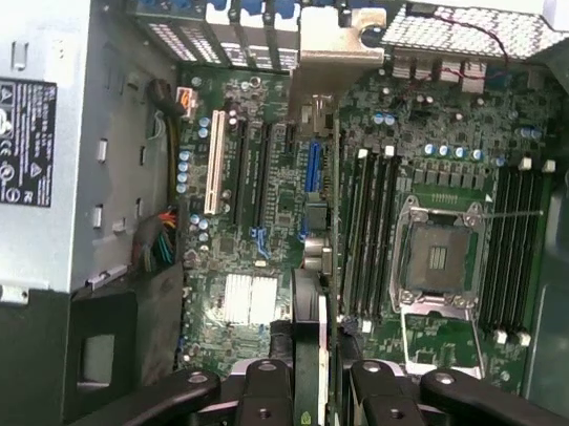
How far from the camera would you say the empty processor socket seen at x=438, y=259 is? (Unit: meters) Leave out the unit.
0.354
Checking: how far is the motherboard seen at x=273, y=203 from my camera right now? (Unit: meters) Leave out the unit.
0.356
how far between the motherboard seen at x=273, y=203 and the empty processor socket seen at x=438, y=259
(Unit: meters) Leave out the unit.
0.150
